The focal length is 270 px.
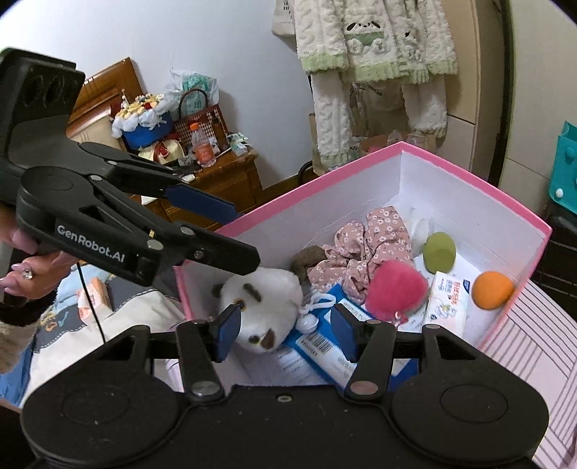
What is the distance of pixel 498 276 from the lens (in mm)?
211

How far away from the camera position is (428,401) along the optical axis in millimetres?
45

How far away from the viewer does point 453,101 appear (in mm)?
799

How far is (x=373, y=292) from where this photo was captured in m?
0.245

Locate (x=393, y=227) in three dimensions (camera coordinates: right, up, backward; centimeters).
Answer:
(11.3, 2.4, -26.1)

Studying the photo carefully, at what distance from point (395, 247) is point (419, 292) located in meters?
0.059

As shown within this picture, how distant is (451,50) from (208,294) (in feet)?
3.278

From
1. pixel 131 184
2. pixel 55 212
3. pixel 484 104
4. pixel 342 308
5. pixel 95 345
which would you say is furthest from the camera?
pixel 484 104

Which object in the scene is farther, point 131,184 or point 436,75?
point 436,75

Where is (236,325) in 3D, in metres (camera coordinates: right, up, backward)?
(-0.023, -0.037, -0.128)

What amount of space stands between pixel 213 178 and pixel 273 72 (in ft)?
2.218

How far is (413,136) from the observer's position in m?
0.887

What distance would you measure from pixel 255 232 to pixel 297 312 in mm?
85

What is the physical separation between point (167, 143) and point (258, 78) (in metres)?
0.561

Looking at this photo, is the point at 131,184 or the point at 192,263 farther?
the point at 192,263

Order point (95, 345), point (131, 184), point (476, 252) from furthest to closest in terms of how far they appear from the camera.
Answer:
point (95, 345) → point (476, 252) → point (131, 184)

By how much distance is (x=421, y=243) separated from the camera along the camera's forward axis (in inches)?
10.62

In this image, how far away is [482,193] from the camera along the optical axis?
213 mm

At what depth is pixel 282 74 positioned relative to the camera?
3.764 feet

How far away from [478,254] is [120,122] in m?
1.100

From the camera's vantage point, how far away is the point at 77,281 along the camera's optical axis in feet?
2.353

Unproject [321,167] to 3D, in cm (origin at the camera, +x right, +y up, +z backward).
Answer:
(20.0, 44.0, -137.3)

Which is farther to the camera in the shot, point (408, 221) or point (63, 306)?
point (63, 306)
